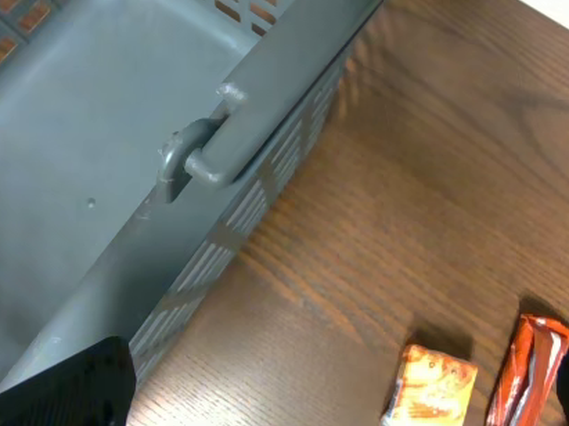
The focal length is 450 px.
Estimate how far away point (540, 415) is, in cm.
35.6
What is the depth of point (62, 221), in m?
0.317
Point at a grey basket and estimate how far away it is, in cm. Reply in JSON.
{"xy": [76, 57], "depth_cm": 34.0}
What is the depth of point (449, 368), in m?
0.329
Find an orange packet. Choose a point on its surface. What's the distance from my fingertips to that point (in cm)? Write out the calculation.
Where the fingertips would meet: at (338, 364), depth ≈ 9.5 cm
Orange packet: at (424, 418), depth ≈ 32.1 cm
Ahead = object depth − fingertip depth = 32.1 − 9.5 = 22.6 cm
Right of the fingertips ≈ 5.9 cm
Down from the fingertips ≈ 11.9 cm
Total distance = √(ahead² + right² + down²) = √(22.6² + 5.9² + 11.9²) = 26.2 cm
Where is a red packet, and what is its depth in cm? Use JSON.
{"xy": [543, 338], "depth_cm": 34.7}
